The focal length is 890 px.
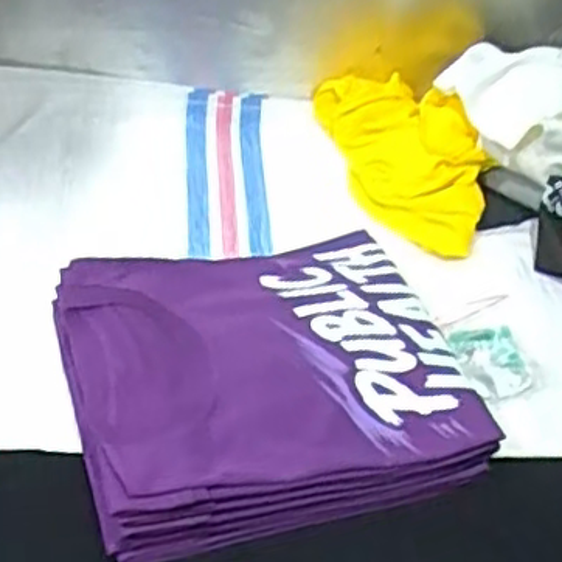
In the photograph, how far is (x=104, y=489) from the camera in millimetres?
638

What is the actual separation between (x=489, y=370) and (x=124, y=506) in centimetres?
39.7

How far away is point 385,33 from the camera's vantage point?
3.689 ft

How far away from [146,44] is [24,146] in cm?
18.9

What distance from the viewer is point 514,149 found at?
3.184ft

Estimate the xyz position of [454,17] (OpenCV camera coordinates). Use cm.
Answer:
(21.4, -32.5, 113.8)

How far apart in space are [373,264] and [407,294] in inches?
2.28

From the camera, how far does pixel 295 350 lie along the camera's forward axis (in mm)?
775

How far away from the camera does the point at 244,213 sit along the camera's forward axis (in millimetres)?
1065

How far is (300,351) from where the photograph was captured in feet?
2.53

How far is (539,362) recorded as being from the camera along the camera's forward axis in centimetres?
86.3

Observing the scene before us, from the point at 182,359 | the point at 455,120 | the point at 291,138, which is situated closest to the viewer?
the point at 182,359

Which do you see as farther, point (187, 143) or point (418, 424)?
point (187, 143)

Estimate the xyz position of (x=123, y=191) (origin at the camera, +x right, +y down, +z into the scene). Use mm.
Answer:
(-198, -112, 1119)

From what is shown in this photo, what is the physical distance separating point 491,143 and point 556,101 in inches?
3.13

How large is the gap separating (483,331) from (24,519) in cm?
46.8

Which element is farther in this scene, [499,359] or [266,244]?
[266,244]

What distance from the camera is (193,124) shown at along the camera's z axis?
1.14m

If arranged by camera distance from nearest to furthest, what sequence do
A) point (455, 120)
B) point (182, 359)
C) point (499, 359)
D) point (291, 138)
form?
point (182, 359), point (499, 359), point (455, 120), point (291, 138)

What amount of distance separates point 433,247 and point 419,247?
0.02 meters

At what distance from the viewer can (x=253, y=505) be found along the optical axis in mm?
682

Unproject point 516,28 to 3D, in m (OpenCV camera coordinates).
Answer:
(0.295, -0.317, 1.159)
